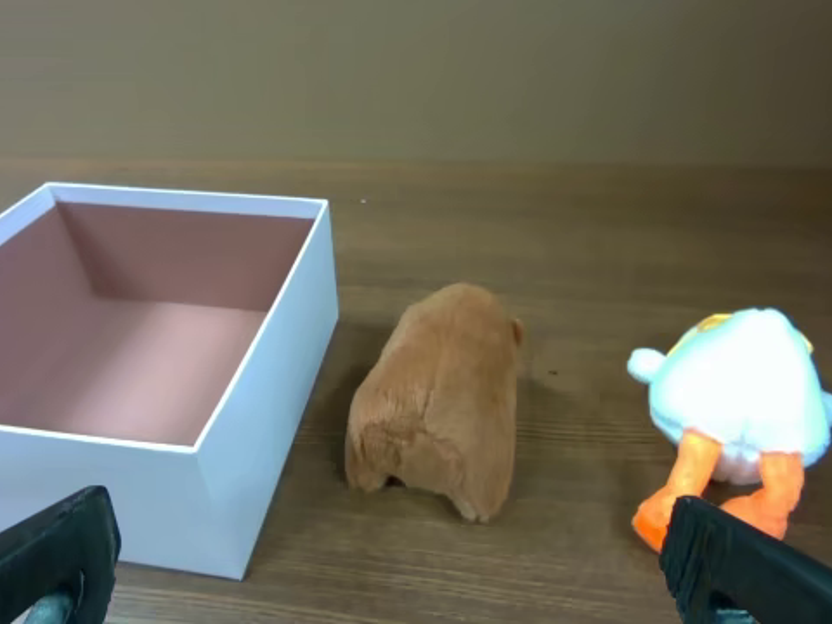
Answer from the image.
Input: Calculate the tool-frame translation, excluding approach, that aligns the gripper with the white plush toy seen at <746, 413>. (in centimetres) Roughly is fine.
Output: right 16, down 8
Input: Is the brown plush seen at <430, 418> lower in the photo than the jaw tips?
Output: no
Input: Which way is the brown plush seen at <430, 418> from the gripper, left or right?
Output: right
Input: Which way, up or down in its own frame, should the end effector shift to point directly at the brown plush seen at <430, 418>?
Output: down
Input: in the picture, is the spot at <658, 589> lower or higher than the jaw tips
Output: lower
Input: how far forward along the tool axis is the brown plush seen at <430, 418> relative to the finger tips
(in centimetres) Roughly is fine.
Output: 13
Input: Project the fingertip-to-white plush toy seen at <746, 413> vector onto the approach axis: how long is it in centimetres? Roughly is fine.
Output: 14
